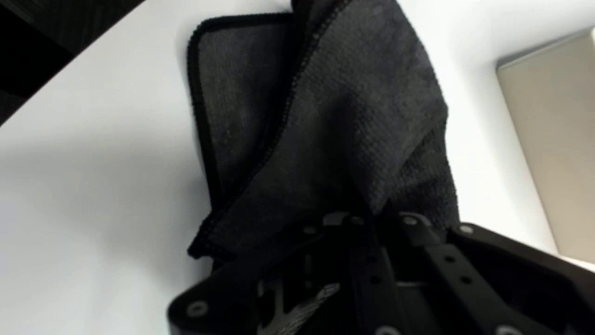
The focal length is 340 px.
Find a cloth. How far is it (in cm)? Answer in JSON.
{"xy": [319, 101], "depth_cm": 14.5}
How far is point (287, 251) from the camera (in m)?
0.108
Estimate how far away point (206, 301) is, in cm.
8.7
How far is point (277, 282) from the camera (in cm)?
10.1
